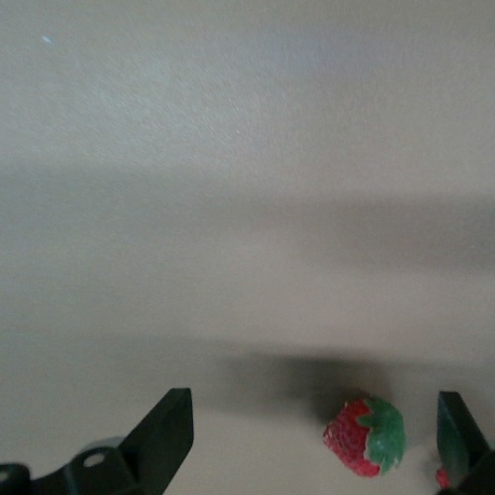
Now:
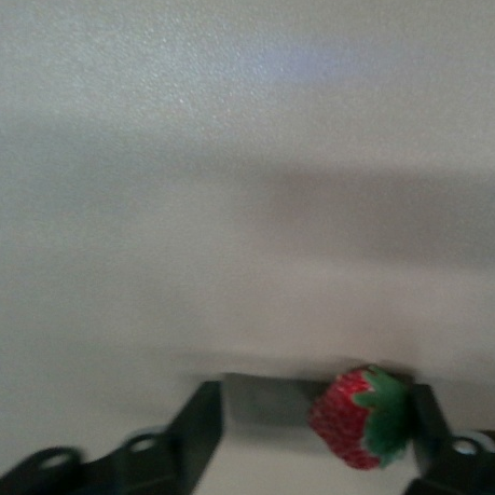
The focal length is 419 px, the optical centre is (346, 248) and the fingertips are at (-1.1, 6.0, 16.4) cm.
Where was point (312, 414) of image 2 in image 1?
[326, 434]
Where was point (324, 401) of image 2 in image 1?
[335, 424]
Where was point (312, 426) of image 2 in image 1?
[325, 442]
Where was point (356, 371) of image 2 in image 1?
[359, 398]
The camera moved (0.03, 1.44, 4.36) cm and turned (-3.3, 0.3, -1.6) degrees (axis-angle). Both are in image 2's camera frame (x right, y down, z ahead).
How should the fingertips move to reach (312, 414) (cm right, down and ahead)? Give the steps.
Match in image 1: (326, 434)
Lens distortion: small
With the camera's turn undone = (326, 434) rotated by (3.3, -0.3, 1.6) degrees = (320, 405)
Shift in y = 405 - 414 = -9 px, too small to triangulate
Depth by eye ≈ 14.9 cm
Right of the camera = (x - centre x) × depth / focal length = (312 - 346) × 14.9 / 419 = -1.2 cm
Down from the camera = (y - centre y) × depth / focal length = (414 - 248) × 14.9 / 419 = 5.9 cm
From the fingertips = (right, down, depth) - fingertips = (-1.2, 5.9, 14.9) - (-1.1, 6.0, 16.4) = (-0.1, -0.1, -1.5) cm
If I closed now, would that point be between the fingertips? yes
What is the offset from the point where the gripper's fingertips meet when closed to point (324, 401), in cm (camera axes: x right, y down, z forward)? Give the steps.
Match in image 1: (335, 424)
Lens distortion: small
With the camera's turn undone = (335, 424) rotated by (3.3, -0.3, 1.6) degrees = (329, 396)
Shift in x = 329 - 324 = 5 px, too small to triangulate
Depth by eye ≈ 14.4 cm
Right of the camera = (x - centre x) × depth / focal length = (324 - 346) × 14.4 / 419 = -0.8 cm
Down from the camera = (y - centre y) × depth / focal length = (401 - 248) × 14.4 / 419 = 5.3 cm
From the fingertips = (right, down, depth) - fingertips = (-0.8, 5.3, 14.4) - (-1.1, 6.0, 16.4) = (0.3, -0.7, -2.0) cm
If I closed now, would that point be between the fingertips? yes
